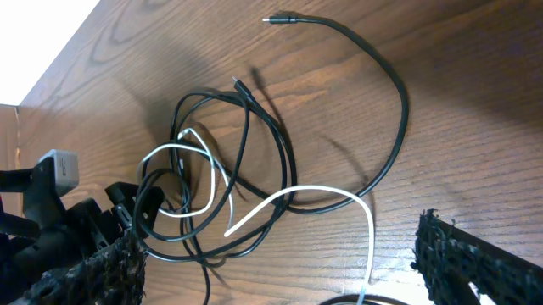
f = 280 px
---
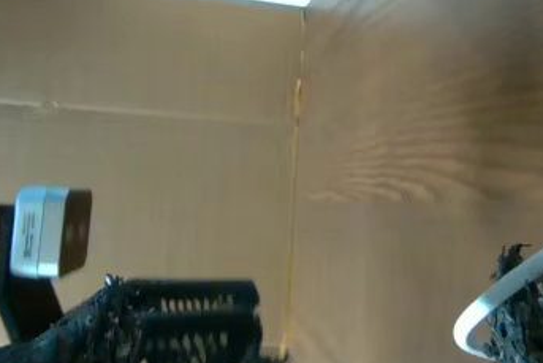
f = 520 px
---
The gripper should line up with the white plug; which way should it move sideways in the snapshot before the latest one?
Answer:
Left.
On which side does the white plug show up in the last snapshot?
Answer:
Left.
